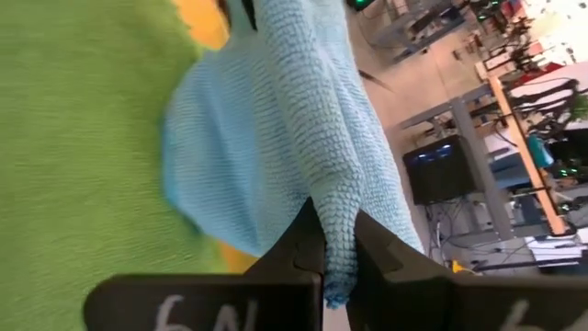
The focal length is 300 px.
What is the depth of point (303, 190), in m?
0.101
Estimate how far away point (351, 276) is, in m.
0.066
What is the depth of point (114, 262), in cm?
11.0
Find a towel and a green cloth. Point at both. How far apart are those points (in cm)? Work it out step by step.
Towel: at (274, 142), depth ~ 10.5 cm
Green cloth: at (96, 55), depth ~ 12.3 cm
Offset in the image plane ~ 8.4 cm
Depth offset = 12.3 - 10.5 = 1.8 cm
Distance = sqrt(offset in the image plane**2 + depth offset**2) = sqrt(8.4**2 + 1.8**2) = 8.6 cm
